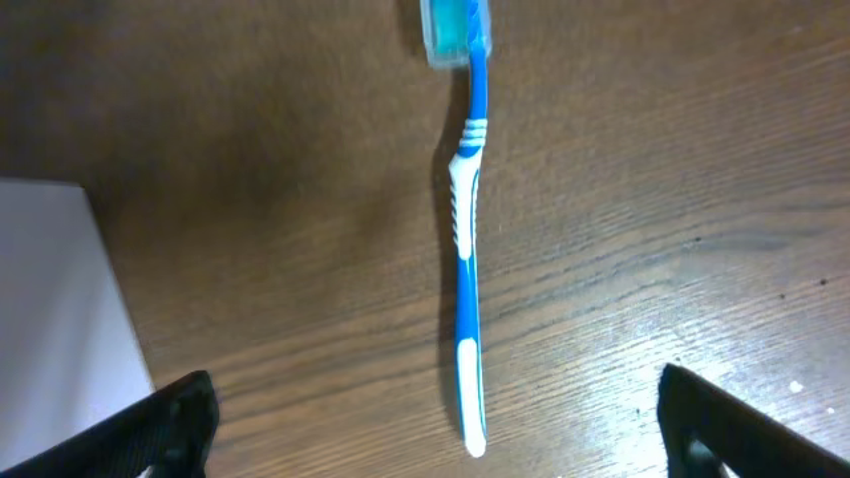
Robot: what's my move to the blue toothbrush @ (453, 53) in my own frame, on all axes? -> right 12 mm / up 67 mm / forward 107 mm
